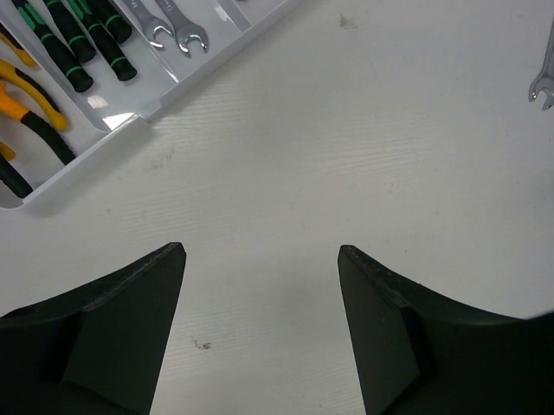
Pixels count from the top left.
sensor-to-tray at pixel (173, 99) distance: 12.1 in.
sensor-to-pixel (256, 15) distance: 12.5 in.
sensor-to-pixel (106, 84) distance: 11.9 in.
